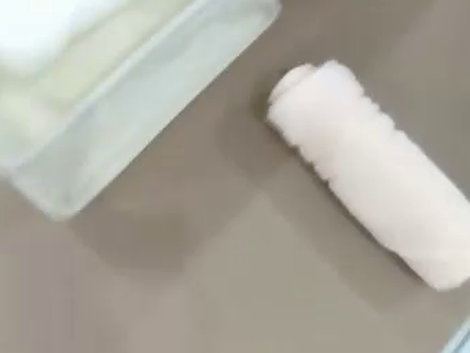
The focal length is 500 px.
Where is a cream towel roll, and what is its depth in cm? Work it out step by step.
Location: (377, 171)
Opposite edges: (345, 206), (413, 144)
Size in the image = sqrt((413 - 345)^2 + (206 - 144)^2) = 92 px
Physical size: about 7.3 cm
Depth = focal length * physical size / size in the image = 500 * 7.3 / 92 = 39.7 cm
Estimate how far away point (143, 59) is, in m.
0.277
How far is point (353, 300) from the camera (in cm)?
41.3
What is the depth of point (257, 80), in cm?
42.0
